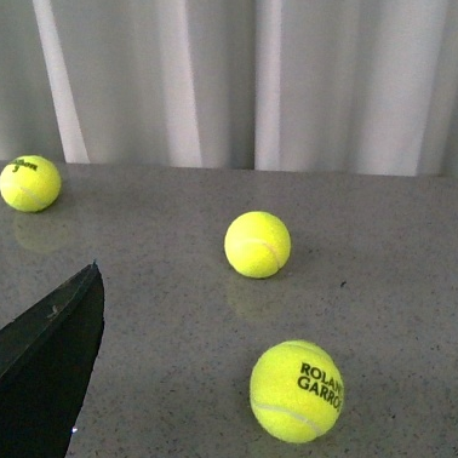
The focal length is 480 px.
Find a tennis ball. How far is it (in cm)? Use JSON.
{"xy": [296, 388], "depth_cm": 32.8}
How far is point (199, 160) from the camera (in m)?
0.702
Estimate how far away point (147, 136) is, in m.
0.725
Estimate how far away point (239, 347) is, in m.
0.425
